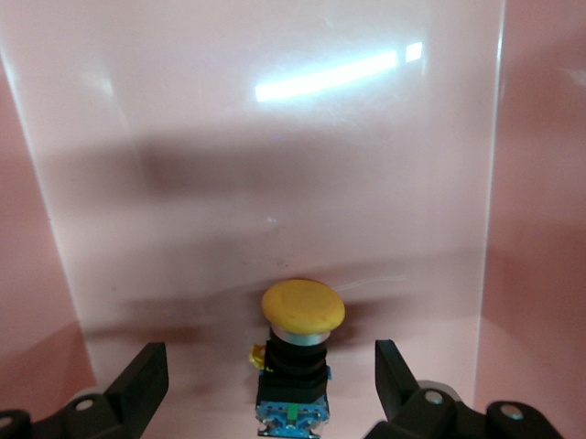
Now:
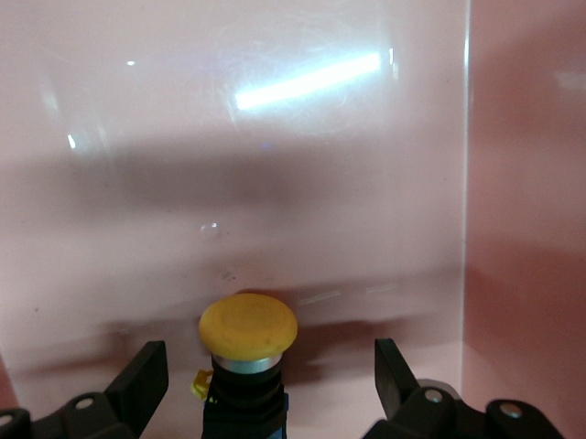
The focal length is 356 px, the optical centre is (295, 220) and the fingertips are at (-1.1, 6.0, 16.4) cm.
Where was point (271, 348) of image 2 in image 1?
[325, 324]
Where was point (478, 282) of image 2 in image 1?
[498, 259]
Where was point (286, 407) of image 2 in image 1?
[329, 377]
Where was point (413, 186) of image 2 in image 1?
[442, 173]
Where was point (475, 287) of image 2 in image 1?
[495, 264]
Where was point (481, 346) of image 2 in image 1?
[498, 319]
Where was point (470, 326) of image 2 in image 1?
[488, 300]
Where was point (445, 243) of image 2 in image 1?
[470, 225]
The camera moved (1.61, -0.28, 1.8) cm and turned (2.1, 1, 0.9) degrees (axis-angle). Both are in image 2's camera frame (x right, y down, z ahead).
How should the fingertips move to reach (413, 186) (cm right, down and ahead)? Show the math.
Match in image 1: (442, 173)
Lens distortion: small
Corrected for the turn = (442, 173) rotated by (-2.1, -1, -0.9) degrees = (434, 184)
Shift in x = 434 - 413 = 21 px
Pixels from centre = 434 - 295 = 139 px
Depth = (focal length * move right - pixels from centre * move ahead) / shift = (356 * 1.61 - 139 * 1.8) / 21 = (573.16 - 250.2) / 21 = 322.96 / 21 = 15.4 cm
Right of the camera = (x - centre x) * depth / focal length = (413 - 295) * 15.4 / 356 = 5.1 cm
Down from the camera = (y - centre y) * depth / focal length = (186 - 220) * 15.4 / 356 = -1.5 cm
Offset = (right, down, depth) - fingertips = (5.1, -1.5, 15.4) - (-1.1, 6.0, 16.4) = (6.2, -7.5, -1.0) cm
If I closed now, would that point be between the fingertips? no
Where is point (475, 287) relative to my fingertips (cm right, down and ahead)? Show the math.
Match in image 1: (495, 264)
Lens distortion: small
Corrected for the turn = (495, 264) rotated by (-2.1, -1, -0.9) degrees = (489, 274)
Shift in x = 489 - 475 = 14 px
Pixels from centre = 489 - 295 = 194 px
Depth = (focal length * move right - pixels from centre * move ahead) / shift = (356 * 1.61 - 194 * 1.8) / 14 = (573.16 - 349.2) / 14 = 223.96 / 14 = 16.0 cm
Right of the camera = (x - centre x) * depth / focal length = (475 - 295) * 16.0 / 356 = 8.1 cm
Down from the camera = (y - centre y) * depth / focal length = (287 - 220) * 16.0 / 356 = 3.0 cm
Offset = (right, down, depth) - fingertips = (8.1, 3.0, 16.0) - (-1.1, 6.0, 16.4) = (9.2, -3.0, -0.4) cm
If I closed now, would that point be between the fingertips? no
